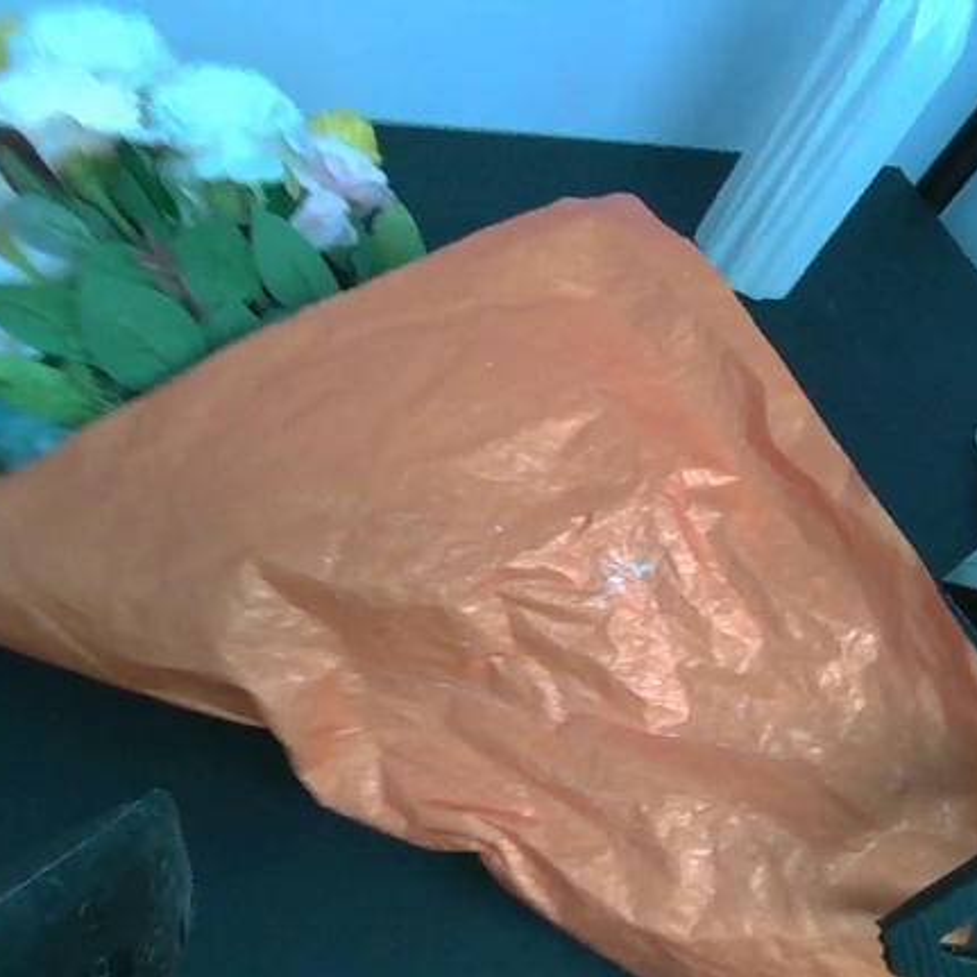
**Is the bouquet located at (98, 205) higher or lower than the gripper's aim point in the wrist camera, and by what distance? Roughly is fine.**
up: 5cm

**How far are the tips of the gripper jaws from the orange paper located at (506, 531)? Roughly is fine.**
20cm

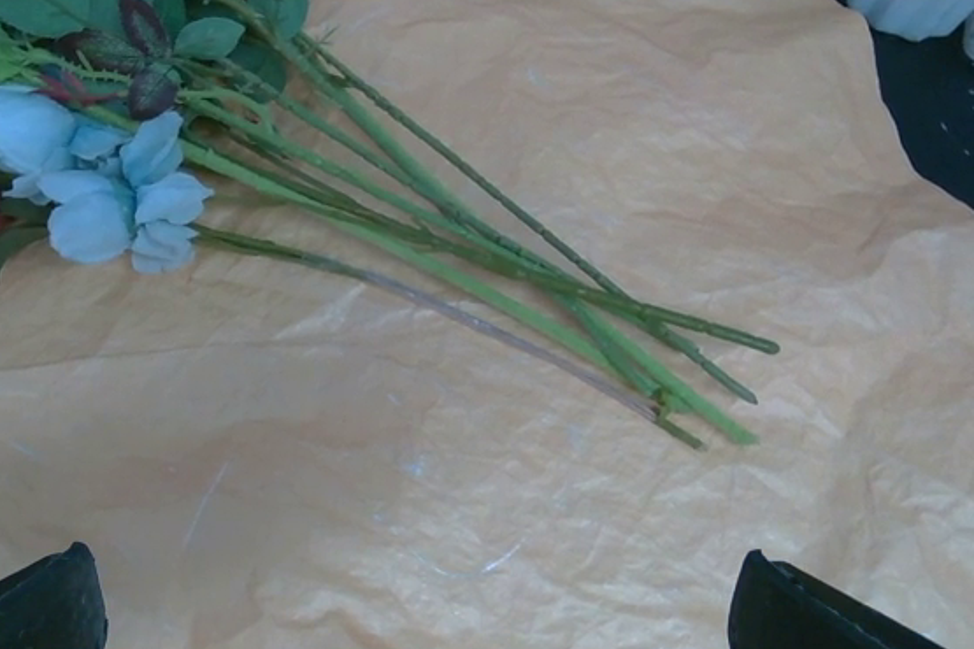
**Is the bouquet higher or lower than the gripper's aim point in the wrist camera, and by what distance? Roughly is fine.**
up: 5cm

